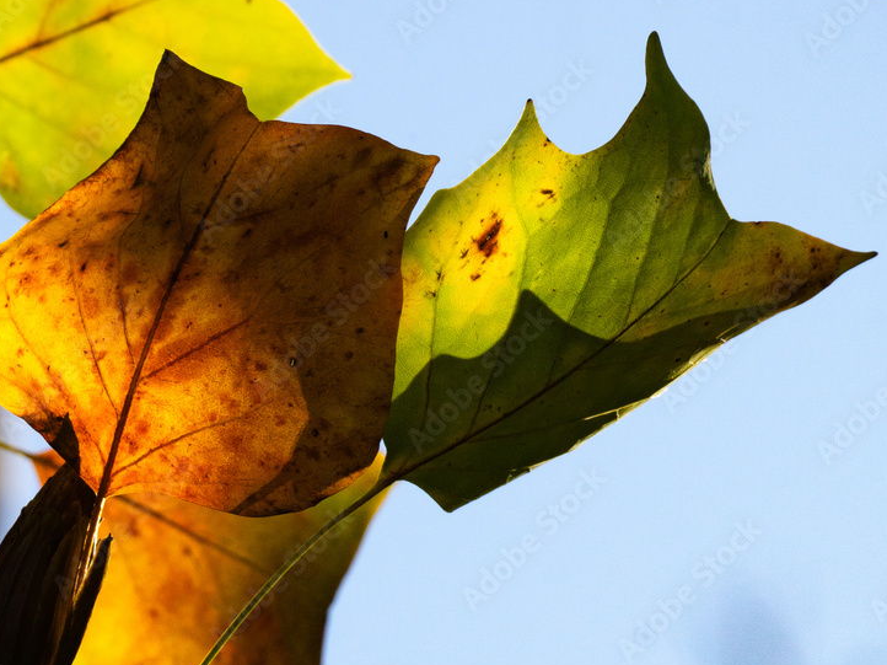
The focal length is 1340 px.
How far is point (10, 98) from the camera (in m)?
0.36
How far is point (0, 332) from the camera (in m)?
0.26
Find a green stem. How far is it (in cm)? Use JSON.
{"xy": [218, 650], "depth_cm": 28.8}
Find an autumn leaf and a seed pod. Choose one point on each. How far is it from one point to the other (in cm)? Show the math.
Autumn leaf: pixel (574, 294), depth ≈ 28.5 cm
Seed pod: pixel (32, 606), depth ≈ 24.4 cm
Difference in the image plane ≈ 12.1 cm
Depth difference = 28.5 - 24.4 = 4.1 cm
Total distance = √(difference in the image plane² + depth difference²) = √(12.1² + 4.1²) = 12.8 cm
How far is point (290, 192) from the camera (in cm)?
25.9
